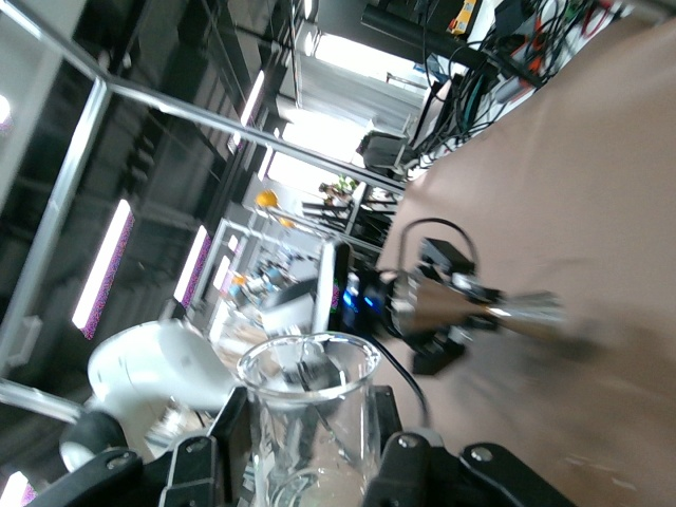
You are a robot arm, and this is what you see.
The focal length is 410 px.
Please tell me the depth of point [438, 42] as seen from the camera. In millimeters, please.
890 millimeters
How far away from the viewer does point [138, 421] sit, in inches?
23.6 inches
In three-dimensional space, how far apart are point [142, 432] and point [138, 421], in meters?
0.022 meters
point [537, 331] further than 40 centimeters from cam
no
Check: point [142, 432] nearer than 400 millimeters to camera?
no
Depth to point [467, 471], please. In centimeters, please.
10.5 centimeters
